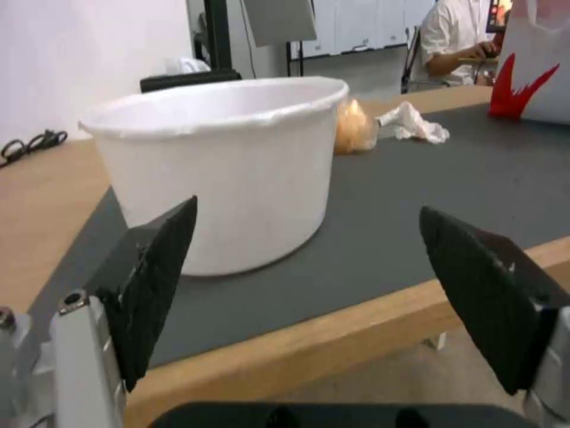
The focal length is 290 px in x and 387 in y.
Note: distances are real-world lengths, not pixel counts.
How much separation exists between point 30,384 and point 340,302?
16.9 centimetres

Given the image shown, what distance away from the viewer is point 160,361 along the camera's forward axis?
0.570 ft

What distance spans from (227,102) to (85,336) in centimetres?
32.9

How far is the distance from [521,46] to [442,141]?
0.656 ft

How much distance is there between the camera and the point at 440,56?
185.4 cm

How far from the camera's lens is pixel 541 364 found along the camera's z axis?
0.072m

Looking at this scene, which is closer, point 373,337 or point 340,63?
point 373,337

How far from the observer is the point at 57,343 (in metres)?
0.065

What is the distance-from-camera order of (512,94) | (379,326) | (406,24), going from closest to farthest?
(379,326) < (512,94) < (406,24)

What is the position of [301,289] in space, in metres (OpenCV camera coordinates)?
(0.013, 0.042, 0.214)

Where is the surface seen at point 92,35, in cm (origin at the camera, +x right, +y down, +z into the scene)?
(-43.3, -30.3, 64.6)

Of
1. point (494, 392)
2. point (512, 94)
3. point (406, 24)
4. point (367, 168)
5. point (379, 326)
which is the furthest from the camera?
point (406, 24)

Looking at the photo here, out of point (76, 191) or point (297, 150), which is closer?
point (297, 150)

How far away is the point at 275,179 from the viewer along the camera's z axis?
8.06 inches

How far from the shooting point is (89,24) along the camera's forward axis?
0.639 metres

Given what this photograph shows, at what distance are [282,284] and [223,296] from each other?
0.045 m

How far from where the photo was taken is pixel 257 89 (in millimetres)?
363

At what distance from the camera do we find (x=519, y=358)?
0.075 meters

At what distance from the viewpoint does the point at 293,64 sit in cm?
275.2

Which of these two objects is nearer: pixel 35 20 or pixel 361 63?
pixel 35 20

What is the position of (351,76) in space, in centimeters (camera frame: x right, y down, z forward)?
(70.5, -109.1, 302.5)

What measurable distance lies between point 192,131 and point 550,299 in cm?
16.3

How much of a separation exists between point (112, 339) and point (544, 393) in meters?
0.111
